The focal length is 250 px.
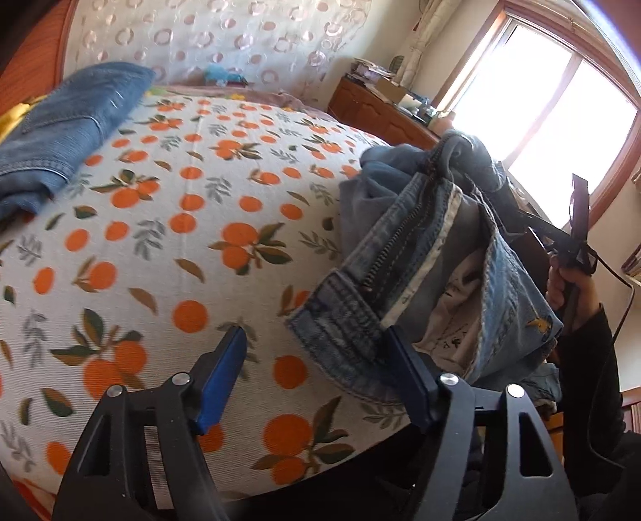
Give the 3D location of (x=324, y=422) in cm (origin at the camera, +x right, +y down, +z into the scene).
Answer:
(0.5, 8.5, 11.8)

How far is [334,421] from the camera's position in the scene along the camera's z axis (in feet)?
0.395

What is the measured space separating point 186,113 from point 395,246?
0.327 m

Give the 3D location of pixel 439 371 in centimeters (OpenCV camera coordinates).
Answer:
(4.8, 3.9, 8.1)

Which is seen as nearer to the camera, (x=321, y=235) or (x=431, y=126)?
(x=321, y=235)

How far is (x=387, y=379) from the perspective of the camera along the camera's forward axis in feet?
0.382

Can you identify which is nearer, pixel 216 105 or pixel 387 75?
pixel 216 105

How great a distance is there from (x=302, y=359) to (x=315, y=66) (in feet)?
7.174

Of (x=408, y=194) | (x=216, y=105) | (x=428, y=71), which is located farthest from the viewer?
(x=428, y=71)

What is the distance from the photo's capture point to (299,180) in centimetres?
24.8

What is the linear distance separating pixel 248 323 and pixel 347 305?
59 millimetres

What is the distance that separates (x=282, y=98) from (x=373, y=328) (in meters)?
1.416

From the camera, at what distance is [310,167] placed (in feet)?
0.890

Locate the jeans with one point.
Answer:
(433, 257)

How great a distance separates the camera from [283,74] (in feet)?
4.907

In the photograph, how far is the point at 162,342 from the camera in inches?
4.26

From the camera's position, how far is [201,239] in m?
0.158

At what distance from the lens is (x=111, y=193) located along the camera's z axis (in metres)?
0.143
